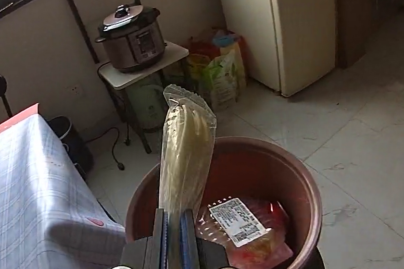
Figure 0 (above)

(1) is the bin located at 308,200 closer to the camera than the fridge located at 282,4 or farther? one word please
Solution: closer
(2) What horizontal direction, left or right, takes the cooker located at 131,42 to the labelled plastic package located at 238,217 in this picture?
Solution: right
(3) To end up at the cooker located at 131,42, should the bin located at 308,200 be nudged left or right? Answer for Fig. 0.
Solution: left
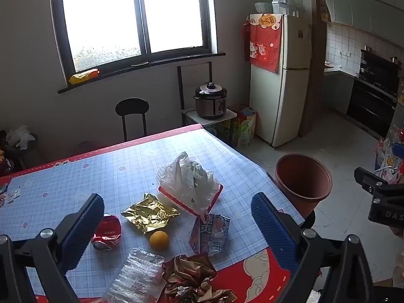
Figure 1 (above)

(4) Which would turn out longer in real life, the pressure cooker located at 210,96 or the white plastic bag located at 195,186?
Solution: the pressure cooker
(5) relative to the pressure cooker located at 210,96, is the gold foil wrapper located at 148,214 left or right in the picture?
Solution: left
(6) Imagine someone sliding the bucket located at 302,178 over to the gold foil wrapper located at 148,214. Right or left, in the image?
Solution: left
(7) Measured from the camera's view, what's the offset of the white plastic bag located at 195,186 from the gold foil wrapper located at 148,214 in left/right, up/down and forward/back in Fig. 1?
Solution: right 5in, up 4in, back 3in
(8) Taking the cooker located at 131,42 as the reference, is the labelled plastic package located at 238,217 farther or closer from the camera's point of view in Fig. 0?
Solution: closer
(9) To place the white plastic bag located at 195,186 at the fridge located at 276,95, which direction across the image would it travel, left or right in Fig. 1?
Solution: right
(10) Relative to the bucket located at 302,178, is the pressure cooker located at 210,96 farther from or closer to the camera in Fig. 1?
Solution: farther
